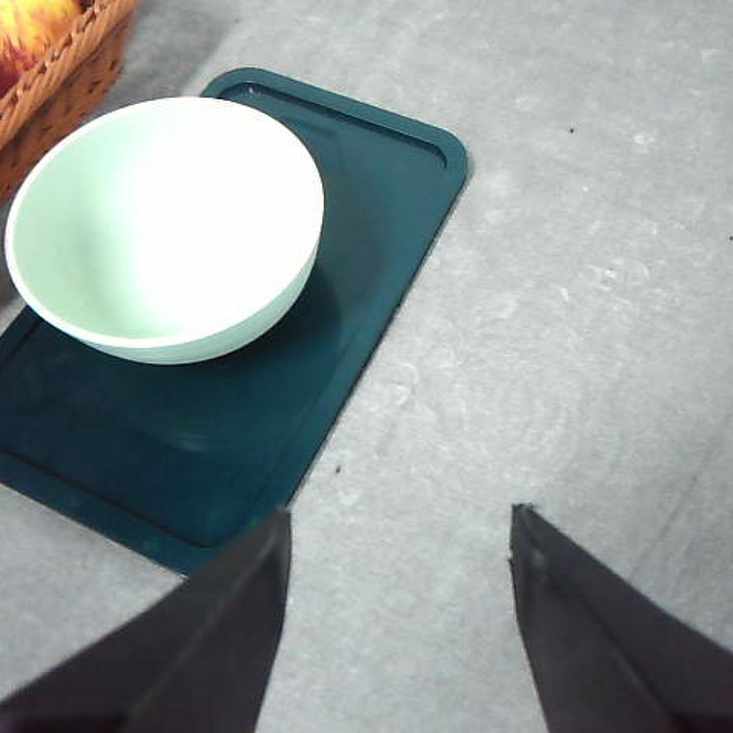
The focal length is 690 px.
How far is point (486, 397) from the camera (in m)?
0.327
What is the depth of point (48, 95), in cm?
34.3
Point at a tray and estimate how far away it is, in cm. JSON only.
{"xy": [355, 304], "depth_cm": 34.6}
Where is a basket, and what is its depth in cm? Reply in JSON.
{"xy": [3, 124], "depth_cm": 32.4}
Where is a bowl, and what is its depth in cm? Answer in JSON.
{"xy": [165, 231], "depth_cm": 34.4}
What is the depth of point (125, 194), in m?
0.332
